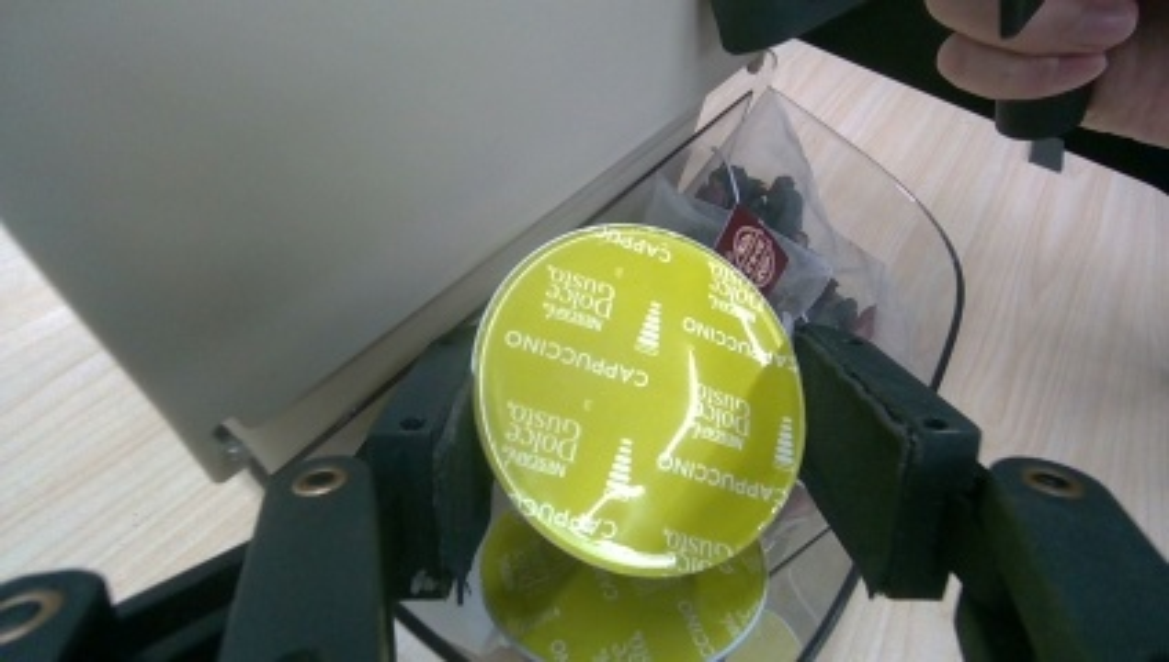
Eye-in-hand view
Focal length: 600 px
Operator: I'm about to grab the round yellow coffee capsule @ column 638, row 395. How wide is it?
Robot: 46 mm
